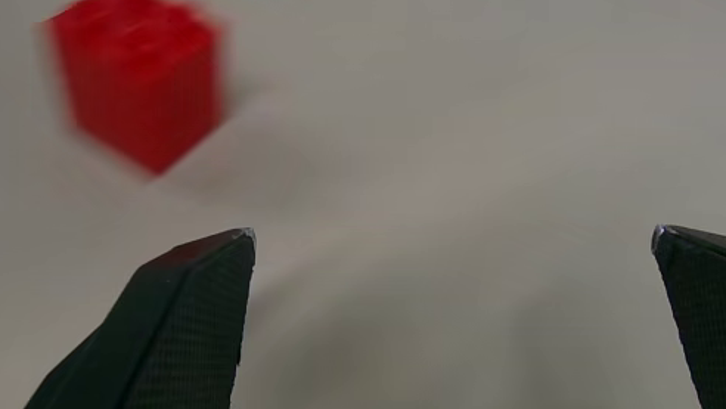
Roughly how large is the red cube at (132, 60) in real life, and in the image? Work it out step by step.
Actual size ≈ 4.6 cm
Endpoints: (80, 0), (201, 139)
Apparent size = sqrt((201 - 80)^2 + (139 - 0)^2) = 184 px
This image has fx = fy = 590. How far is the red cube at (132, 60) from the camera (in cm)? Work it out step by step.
Distance = focal length * actual size / apparent size = 590 * 4.6 / 184 = 14.8 cm
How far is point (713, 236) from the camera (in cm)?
9.2
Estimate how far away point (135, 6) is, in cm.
14.4
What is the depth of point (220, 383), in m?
0.08
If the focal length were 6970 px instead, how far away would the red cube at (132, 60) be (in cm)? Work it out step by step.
Distance = focal length * actual size / apparent size = 6970 * 4.6 / 184 = 174.2 cm
